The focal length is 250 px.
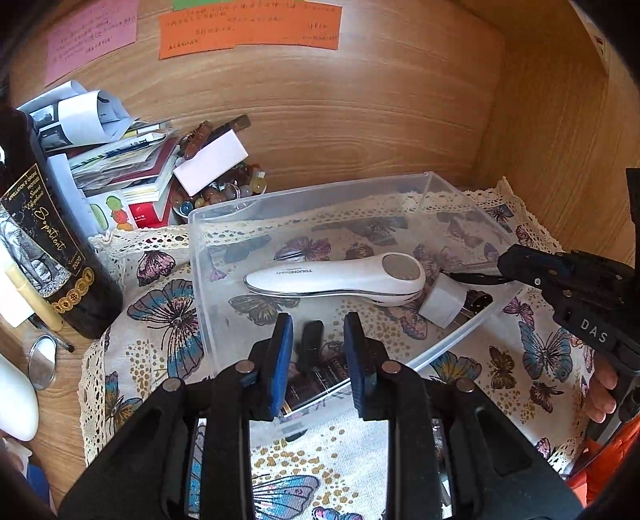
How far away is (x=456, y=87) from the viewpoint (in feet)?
0.915

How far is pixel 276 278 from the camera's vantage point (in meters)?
0.194

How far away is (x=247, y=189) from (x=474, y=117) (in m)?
0.404

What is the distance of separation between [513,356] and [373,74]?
1.196 feet

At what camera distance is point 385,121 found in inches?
12.01

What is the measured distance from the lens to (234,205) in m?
0.179

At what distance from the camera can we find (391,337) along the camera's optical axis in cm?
18.6

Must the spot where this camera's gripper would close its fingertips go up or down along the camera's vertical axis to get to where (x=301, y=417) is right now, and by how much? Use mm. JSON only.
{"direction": "down", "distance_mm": 68}

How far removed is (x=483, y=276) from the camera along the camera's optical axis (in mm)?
166

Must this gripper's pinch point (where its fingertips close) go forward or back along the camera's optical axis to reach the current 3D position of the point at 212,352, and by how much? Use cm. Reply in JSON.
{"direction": "back", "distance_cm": 3.4}

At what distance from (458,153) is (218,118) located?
0.401 metres

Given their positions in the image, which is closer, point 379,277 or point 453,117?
point 379,277

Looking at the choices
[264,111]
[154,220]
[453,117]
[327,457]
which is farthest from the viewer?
[453,117]

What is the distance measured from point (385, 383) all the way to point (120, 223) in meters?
0.241

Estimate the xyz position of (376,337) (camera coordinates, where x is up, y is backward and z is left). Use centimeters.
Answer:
(-6.2, -18.6, -4.4)

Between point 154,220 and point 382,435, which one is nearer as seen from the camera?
point 382,435

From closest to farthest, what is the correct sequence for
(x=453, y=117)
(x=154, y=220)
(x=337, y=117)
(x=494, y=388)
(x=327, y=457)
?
(x=327, y=457) < (x=494, y=388) < (x=154, y=220) < (x=337, y=117) < (x=453, y=117)

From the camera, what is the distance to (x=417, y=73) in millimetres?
255

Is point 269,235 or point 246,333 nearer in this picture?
point 246,333

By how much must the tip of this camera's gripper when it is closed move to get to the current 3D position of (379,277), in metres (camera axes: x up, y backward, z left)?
(0.021, -0.053, -0.045)

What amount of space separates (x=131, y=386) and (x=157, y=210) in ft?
0.511

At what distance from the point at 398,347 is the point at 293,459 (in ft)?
0.383

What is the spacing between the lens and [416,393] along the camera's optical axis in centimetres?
6.2

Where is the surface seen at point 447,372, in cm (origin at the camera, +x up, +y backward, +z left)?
(-9.1, -16.4, -10.2)

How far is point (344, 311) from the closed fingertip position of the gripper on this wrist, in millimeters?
74

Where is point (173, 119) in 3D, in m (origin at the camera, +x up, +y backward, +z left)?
(0.163, -0.217, 0.172)

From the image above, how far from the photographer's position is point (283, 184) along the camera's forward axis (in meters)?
0.330
